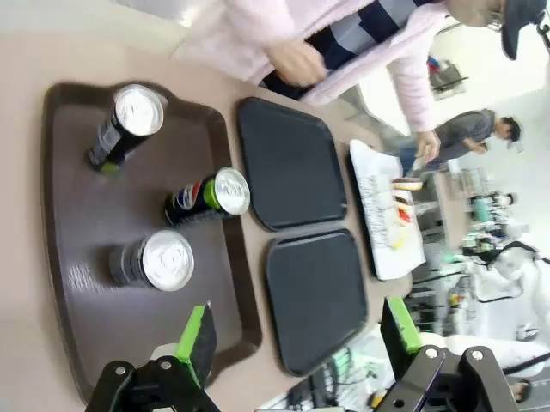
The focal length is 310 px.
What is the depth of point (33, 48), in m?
0.280
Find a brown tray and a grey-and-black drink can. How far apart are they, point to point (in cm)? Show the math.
Brown tray: at (96, 212), depth ~ 33.0 cm
Grey-and-black drink can: at (220, 196), depth ~ 32.9 cm
Difference across the image ~ 15.5 cm
Depth difference = 33.0 - 32.9 = 0.1 cm
Total distance = sqrt(difference across the image**2 + depth difference**2) = sqrt(15.5**2 + 0.1**2) = 15.5 cm
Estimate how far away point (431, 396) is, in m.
0.076
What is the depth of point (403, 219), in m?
0.950
